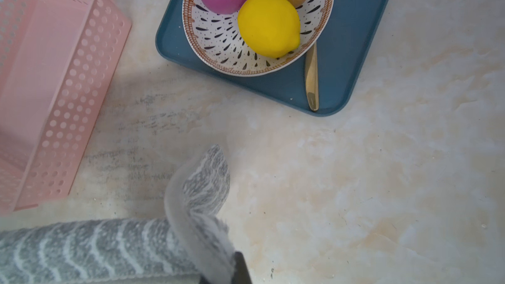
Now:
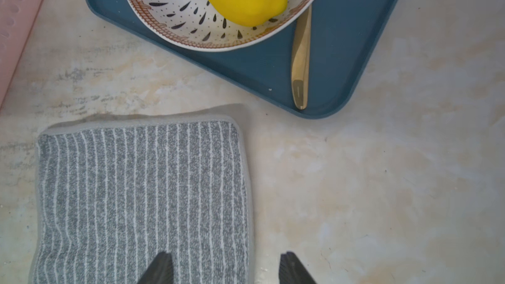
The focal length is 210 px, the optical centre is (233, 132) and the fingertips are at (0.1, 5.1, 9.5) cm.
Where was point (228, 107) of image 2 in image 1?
[261, 114]
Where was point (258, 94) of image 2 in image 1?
[283, 102]
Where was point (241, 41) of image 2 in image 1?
[271, 68]
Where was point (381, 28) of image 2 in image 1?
[366, 51]
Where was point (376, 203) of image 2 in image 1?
[376, 174]
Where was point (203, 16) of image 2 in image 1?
[240, 52]
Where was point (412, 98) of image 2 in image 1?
[394, 96]
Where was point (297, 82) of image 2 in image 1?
[310, 94]
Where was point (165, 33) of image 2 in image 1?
[218, 67]
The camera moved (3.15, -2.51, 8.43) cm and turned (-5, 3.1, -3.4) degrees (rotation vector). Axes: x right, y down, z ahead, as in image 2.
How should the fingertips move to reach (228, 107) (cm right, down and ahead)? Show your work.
Same point in image 1: (261, 114)
Lens distortion: small
Corrected for the turn = (261, 114) rotated by (5, -3.1, 3.4) degrees = (251, 97)
Disparity in x = 251 - 228 = 23 px
Pixels from centre = 251 - 233 = 18 px
Depth = (focal length × move right - pixels from centre × move ahead) / disparity = (210 × 3.15 - 18 × 8.43) / 23 = (661.5 - 151.74) / 23 = 509.76 / 23 = 22.2 cm
Right of the camera ≈ -0.5 cm
Down from the camera ≈ -2.4 cm
Offset = (right, down, depth) - fingertips = (-0.5, -2.4, 22.2) - (0.1, 5.1, 9.5) = (-0.6, -7.5, 12.7) cm
Between the fingers? no
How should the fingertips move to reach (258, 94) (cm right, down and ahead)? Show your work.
Same point in image 1: (283, 102)
Lens distortion: small
Corrected for the turn = (283, 102) rotated by (5, -3.1, 3.4) degrees = (274, 86)
Disparity in x = 274 - 258 = 16 px
Pixels from centre = 274 - 233 = 41 px
Depth = (focal length × move right - pixels from centre × move ahead) / disparity = (210 × 3.15 - 41 × 8.43) / 16 = (661.5 - 345.63) / 16 = 315.87 / 16 = 19.7 cm
Right of the camera ≈ 2.4 cm
Down from the camera ≈ -3.3 cm
Offset = (right, down, depth) - fingertips = (2.4, -3.3, 19.7) - (0.1, 5.1, 9.5) = (2.3, -8.4, 10.2) cm
Between the fingers? no
